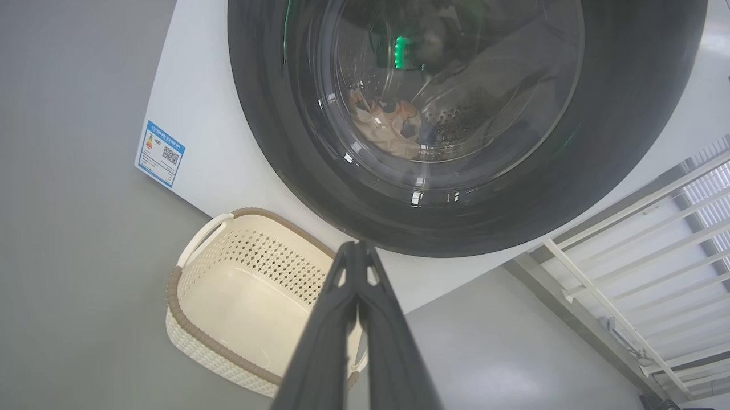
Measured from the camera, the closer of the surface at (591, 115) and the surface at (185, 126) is the surface at (591, 115).
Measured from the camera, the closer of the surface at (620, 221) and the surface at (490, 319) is the surface at (490, 319).
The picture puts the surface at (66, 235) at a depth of 0.39 metres.
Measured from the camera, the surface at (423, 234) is 0.41 metres away.
